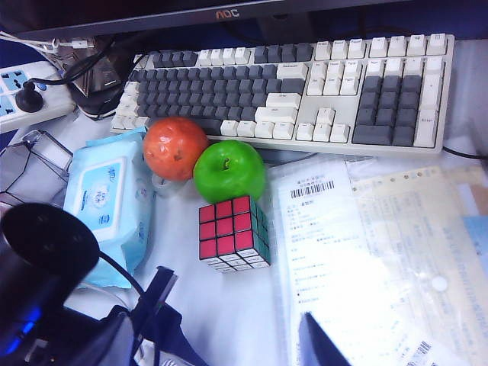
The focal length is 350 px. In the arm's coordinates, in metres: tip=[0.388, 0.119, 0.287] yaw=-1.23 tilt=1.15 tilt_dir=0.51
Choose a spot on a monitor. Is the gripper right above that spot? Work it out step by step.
Monitor: at (229, 14)
Spot straight below the gripper: below the image
Error right in the image ~ -0.041 m
Error up in the image ~ 0.267 m
Image right, in the arm's axes = (cos(yaw), sin(yaw)) = (cos(-1.23), sin(-1.23)) = (0.334, -0.942)
Image up, in the arm's axes = (-sin(yaw), cos(yaw)) = (0.942, 0.334)
Move = error right * image right + error up * image up = -0.041 * (0.334, -0.942) + 0.267 * (0.942, 0.334) = (0.238, 0.128) m
Goal = tip + move = (0.388, 0.119) + (0.238, 0.128) = (0.626, 0.247) m
Distance to move = sqrt(0.238**2 + 0.128**2) = 0.270 m
Lined up (within 0.02 m)? 0.270 >= 0.02, so no
